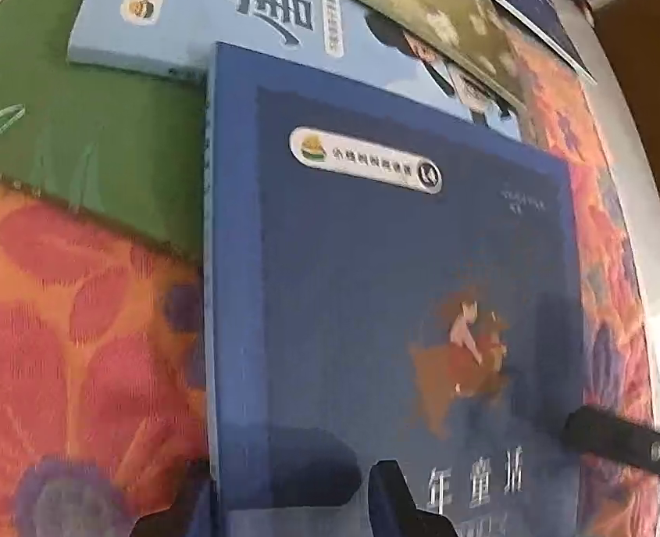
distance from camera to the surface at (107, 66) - 118 millimeters
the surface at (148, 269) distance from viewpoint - 116 millimeters
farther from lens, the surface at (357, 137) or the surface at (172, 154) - the surface at (357, 137)
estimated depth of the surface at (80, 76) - 114 millimeters
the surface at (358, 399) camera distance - 129 millimeters
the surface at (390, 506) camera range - 96 millimeters
